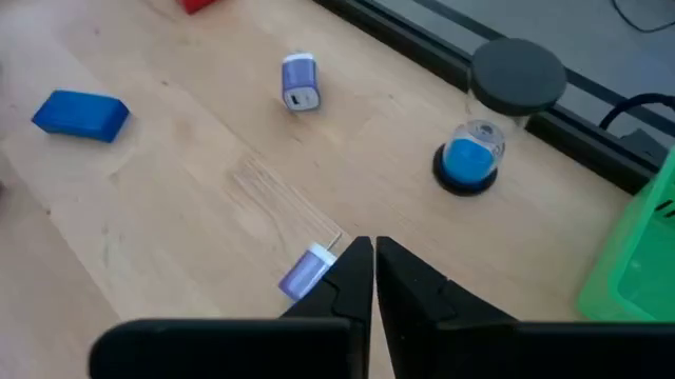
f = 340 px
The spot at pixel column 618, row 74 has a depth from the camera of 1.416 m.
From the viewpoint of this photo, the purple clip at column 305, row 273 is 0.198 m away.
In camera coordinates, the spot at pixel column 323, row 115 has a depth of 0.284 m.
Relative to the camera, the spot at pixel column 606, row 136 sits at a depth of 0.243 m.
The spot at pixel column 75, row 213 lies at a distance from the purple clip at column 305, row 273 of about 0.188 m.
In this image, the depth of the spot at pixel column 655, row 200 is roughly 0.179 m.
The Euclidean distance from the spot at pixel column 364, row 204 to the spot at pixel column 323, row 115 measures 0.087 m.
